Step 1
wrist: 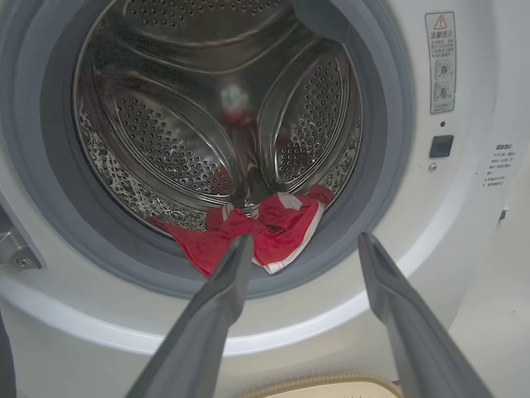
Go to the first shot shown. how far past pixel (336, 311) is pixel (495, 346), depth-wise 162 millimetres
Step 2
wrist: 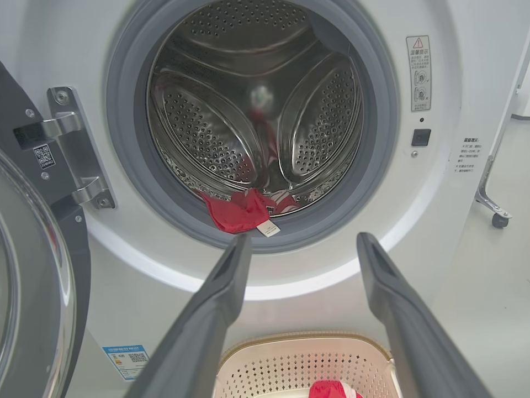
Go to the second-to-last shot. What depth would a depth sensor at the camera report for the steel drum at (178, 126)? 511 millimetres
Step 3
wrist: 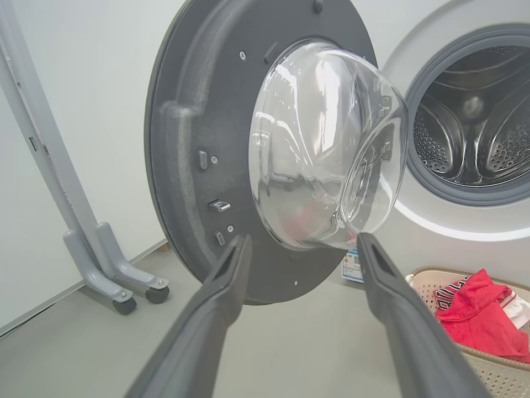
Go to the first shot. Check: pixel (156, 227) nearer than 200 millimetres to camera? nope
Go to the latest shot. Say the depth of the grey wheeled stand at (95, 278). 889 millimetres
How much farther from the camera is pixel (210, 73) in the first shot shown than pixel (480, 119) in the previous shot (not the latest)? 193 millimetres
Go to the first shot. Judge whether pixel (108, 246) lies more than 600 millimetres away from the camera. nope
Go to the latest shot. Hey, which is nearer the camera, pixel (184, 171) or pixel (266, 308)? pixel (184, 171)
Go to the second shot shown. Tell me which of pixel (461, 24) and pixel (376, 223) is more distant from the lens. pixel (376, 223)
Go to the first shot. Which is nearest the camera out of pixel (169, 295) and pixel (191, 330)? pixel (191, 330)
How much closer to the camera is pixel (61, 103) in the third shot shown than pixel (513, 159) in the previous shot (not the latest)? 735 millimetres
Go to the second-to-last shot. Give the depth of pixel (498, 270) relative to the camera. 702 millimetres
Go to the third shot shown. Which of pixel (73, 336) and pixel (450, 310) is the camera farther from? pixel (73, 336)
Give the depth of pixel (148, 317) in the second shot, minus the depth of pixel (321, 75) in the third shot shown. 125 millimetres
